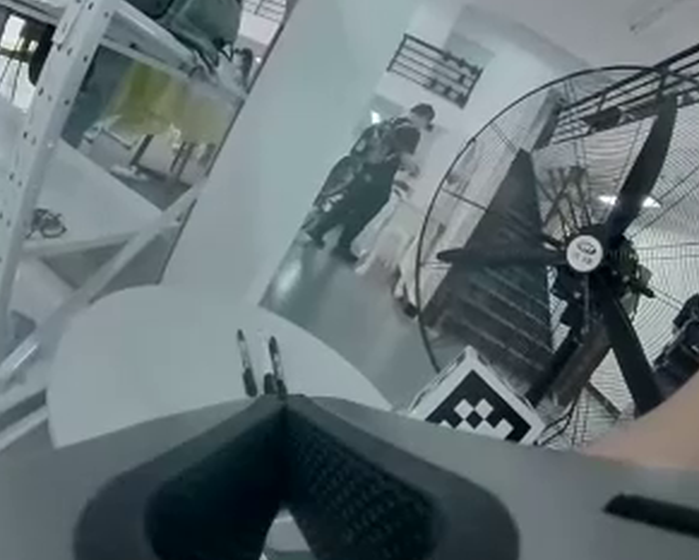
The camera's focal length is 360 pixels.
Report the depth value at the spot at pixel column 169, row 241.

0.833 m.

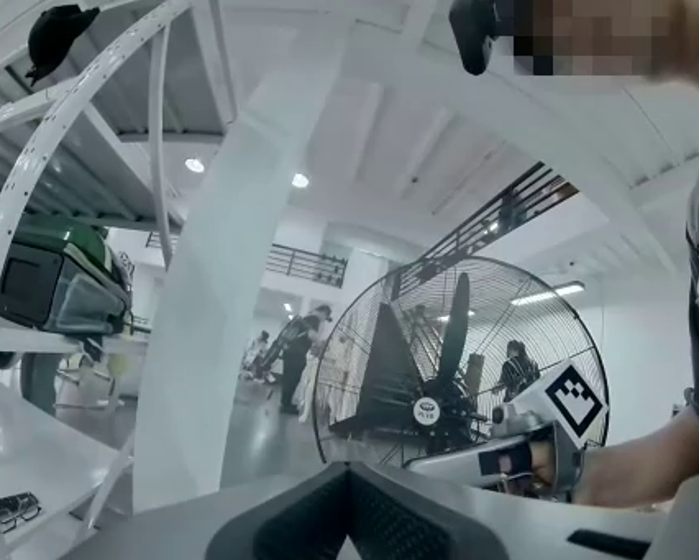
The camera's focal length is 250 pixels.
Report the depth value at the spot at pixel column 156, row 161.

0.531 m.

